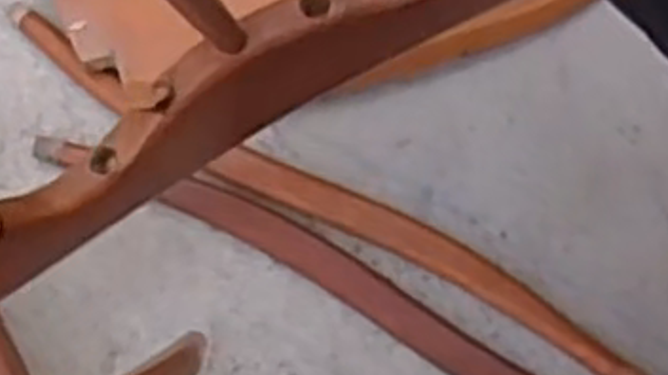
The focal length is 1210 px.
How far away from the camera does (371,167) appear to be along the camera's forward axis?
2.672 feet

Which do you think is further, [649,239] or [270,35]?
[649,239]

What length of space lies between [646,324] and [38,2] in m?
0.465

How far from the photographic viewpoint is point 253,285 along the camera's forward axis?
794mm

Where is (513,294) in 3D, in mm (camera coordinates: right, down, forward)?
(115, 69, 778)

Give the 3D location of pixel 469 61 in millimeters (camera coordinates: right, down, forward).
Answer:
(92, -86, 828)

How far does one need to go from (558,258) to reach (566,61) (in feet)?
0.452

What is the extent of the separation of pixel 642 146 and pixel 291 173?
23.8 cm

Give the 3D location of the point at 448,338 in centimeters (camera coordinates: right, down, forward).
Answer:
(7.3, 9.7, 77.7)

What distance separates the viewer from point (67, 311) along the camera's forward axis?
0.791 meters

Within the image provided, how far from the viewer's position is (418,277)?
0.789 m

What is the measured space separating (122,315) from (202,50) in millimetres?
232

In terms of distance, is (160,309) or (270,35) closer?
(270,35)

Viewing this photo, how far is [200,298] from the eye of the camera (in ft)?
2.609

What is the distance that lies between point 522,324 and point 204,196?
22.4 centimetres

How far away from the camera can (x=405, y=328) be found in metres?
0.778

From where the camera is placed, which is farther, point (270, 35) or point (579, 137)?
point (579, 137)

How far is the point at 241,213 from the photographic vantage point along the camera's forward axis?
2.618ft

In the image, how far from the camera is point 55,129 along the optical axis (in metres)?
0.829

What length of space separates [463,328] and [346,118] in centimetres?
16.3

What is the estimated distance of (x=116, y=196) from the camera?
0.668 metres
